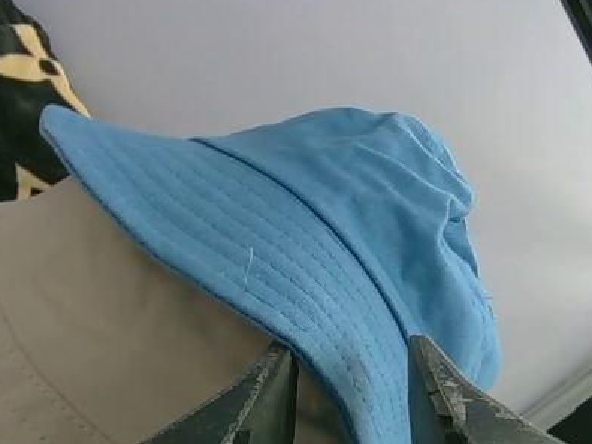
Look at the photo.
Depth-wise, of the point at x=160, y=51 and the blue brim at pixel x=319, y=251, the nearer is the blue brim at pixel x=319, y=251.
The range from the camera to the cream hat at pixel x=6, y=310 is 17.7cm.
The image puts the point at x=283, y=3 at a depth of 78.4cm.
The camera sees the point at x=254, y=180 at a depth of 18.1cm.
